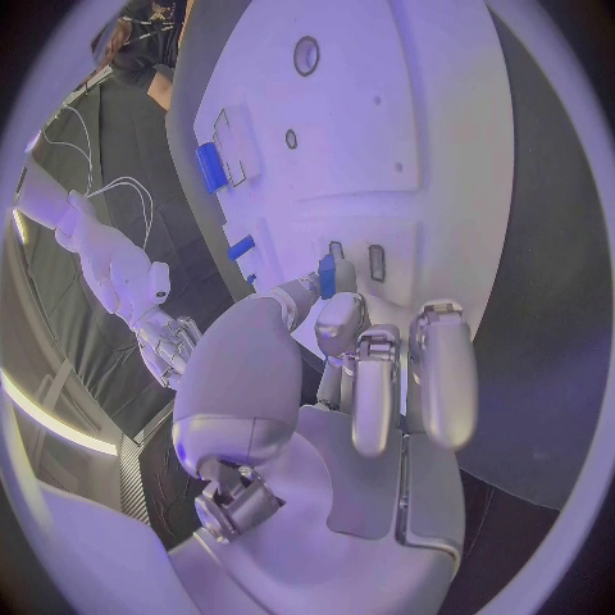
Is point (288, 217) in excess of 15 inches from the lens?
No
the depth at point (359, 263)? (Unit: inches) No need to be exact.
~5 inches
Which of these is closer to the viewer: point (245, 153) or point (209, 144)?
Point (245, 153)
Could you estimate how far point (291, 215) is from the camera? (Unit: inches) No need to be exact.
~6 inches
